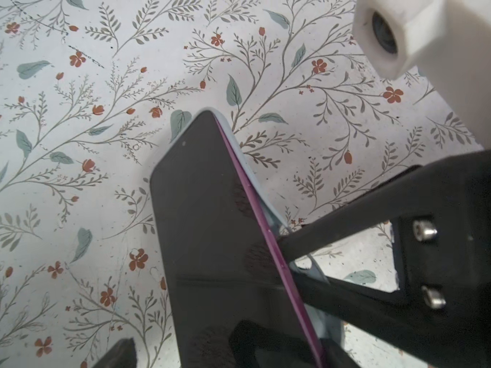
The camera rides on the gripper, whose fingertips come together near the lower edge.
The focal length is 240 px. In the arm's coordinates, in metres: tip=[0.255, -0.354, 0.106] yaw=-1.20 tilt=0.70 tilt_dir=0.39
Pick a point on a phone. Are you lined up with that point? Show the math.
Phone: pixel (201, 173)
Where the gripper would land, going straight down: (223, 341)
Offset right in the image ≈ -0.012 m
Offset up in the image ≈ 0.082 m
Image right, in the arm's axes = (cos(yaw), sin(yaw)) = (cos(-1.20), sin(-1.20)) = (0.362, -0.932)
Image up, in the arm's axes = (-sin(yaw), cos(yaw)) = (0.932, 0.362)
Move = offset right * image right + offset up * image up = -0.012 * (0.362, -0.932) + 0.082 * (0.932, 0.362) = (0.072, 0.041) m
Goal = tip + move = (0.255, -0.354) + (0.072, 0.041) = (0.327, -0.313) m
Distance to move = sqrt(0.072^2 + 0.041^2) = 0.083 m
Lined up (within 0.02 m)? 0.083 >= 0.02, so no
